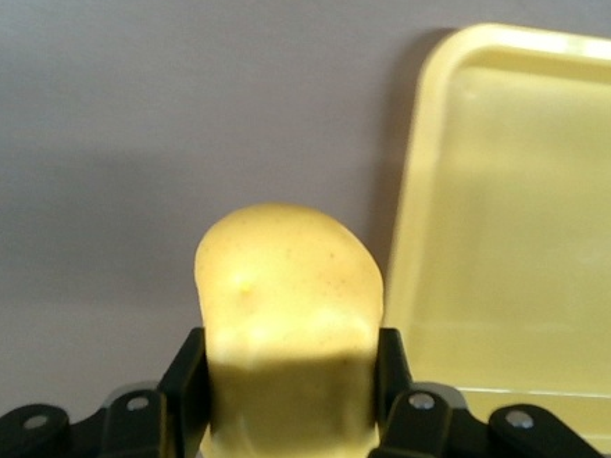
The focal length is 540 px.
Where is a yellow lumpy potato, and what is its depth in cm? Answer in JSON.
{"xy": [289, 282], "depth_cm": 13.3}
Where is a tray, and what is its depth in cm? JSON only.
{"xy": [579, 271], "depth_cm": 35.1}
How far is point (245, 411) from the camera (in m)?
0.130
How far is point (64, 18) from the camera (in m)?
0.299
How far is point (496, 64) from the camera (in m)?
0.314
